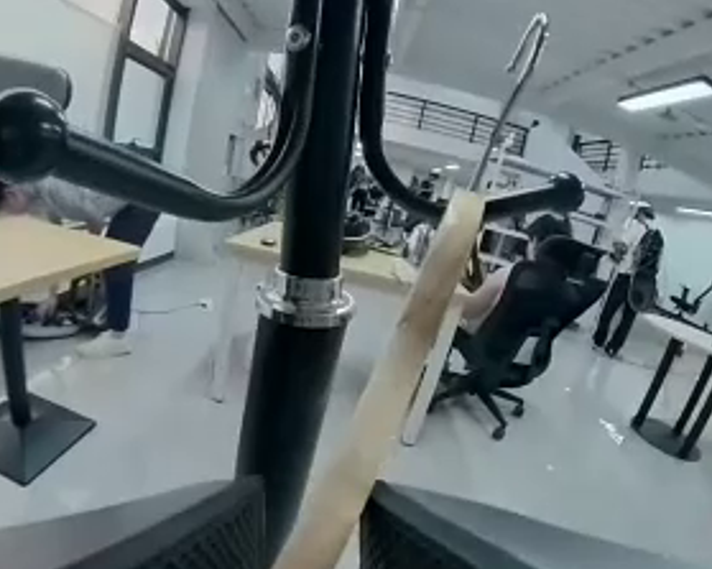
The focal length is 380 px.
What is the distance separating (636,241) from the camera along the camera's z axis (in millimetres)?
3707

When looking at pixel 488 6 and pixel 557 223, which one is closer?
pixel 557 223

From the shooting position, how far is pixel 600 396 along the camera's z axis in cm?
276.1

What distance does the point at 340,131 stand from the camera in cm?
16.2

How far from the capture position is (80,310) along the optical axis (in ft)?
6.358

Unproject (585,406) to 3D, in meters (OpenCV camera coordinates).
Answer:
(1.665, 0.873, 2.540)

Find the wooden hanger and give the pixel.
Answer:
(338, 503)

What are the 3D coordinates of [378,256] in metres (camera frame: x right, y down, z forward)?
(0.109, -0.131, 1.811)

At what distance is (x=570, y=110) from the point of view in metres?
3.951

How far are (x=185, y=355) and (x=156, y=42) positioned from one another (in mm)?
2808

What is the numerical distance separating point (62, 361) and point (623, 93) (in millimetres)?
4933

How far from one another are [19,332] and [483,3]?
3677mm

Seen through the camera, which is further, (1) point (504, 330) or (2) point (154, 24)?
(2) point (154, 24)

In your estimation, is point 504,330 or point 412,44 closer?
point 504,330

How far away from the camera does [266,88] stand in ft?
12.711

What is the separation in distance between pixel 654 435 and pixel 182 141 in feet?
14.986

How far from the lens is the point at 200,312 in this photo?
8.573ft

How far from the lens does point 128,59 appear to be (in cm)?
254.3
